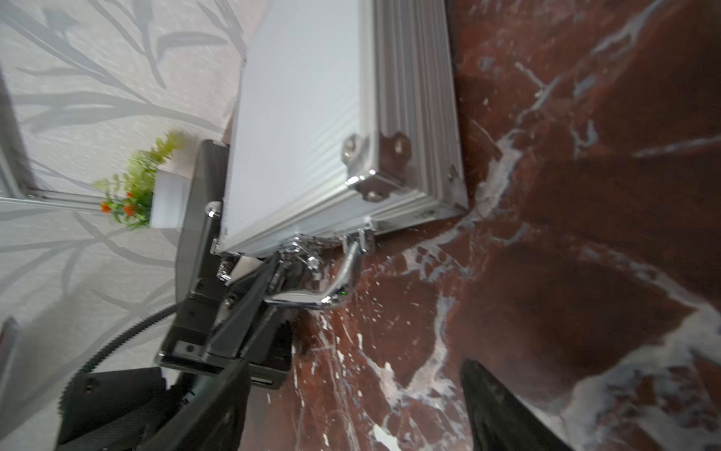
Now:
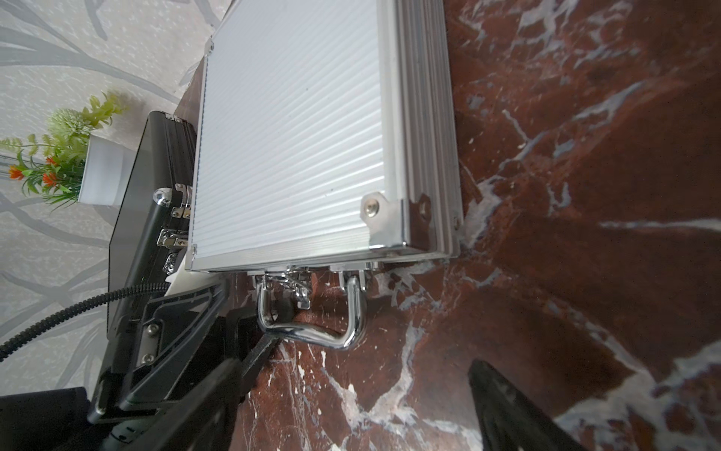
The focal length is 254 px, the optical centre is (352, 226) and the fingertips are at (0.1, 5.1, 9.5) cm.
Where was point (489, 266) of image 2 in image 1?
[516, 222]
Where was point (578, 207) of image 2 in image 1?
[607, 142]
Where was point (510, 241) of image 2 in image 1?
[536, 192]
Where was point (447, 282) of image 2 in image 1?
[474, 246]
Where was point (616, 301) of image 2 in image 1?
[663, 233]
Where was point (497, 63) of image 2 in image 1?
[505, 19]
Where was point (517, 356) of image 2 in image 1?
[554, 310]
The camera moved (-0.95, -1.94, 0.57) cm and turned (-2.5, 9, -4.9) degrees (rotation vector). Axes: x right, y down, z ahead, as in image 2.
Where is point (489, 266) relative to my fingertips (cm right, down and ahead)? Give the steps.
Match in image 1: (516, 222)
Lens distortion: small
Without the rotation = (516, 222) rotated by (2.5, -9, 4.9) degrees = (465, 223)
Shift in y = 223 - 266 = -43 px
Pixels from centre = 223 - 226 = -3 px
Depth = (focal length * move down - pixels from centre * move ahead) / shift = (254 * (-1.94) - (-3) * 0.57) / (-43) = (-492.76 - (-1.71)) / (-43) = -491.05 / (-43) = 11.4 cm
Right of the camera = (x - centre x) * depth / focal length = (489 - 352) * 11.4 / 254 = 6.1 cm
Down from the camera = (y - centre y) * depth / focal length = (266 - 226) * 11.4 / 254 = 1.8 cm
Offset = (right, down, depth) - fingertips = (6.1, 1.8, 11.4) - (0.1, 5.1, 9.5) = (6.0, -3.3, 1.9) cm
Between the fingers? no
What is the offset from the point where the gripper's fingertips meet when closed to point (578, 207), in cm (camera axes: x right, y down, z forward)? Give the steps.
Match in image 1: (607, 142)
Lens distortion: small, but non-square pixels can throw off triangulation
Depth by eye ~ 10.4 cm
Right of the camera = (x - centre x) * depth / focal length = (578 - 352) * 10.4 / 254 = 9.3 cm
Down from the camera = (y - centre y) * depth / focal length = (207 - 226) * 10.4 / 254 = -0.8 cm
Offset = (right, down, depth) - fingertips = (9.3, -0.8, 10.4) - (0.1, 5.1, 9.5) = (9.2, -5.9, 0.9) cm
Between the fingers? no
